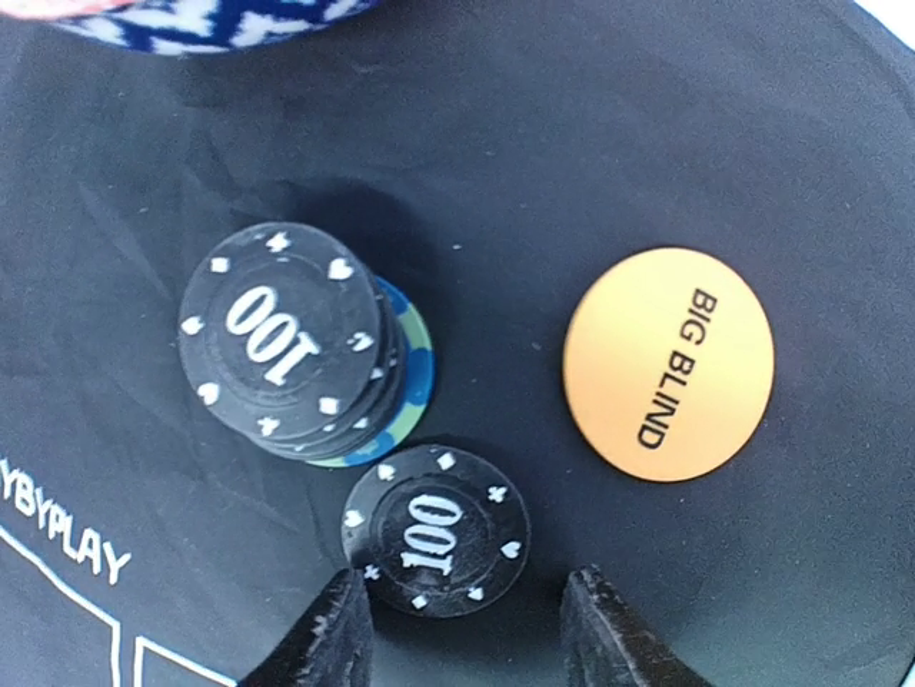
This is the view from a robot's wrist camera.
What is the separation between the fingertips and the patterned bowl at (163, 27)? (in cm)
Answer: 11.5
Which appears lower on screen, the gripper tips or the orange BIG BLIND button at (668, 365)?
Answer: the gripper tips
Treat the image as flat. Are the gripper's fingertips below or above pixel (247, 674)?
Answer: above
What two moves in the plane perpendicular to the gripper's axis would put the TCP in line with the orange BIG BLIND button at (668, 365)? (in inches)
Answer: 1.6 right, 1.7 up
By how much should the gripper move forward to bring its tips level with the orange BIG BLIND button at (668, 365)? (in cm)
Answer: 1.9
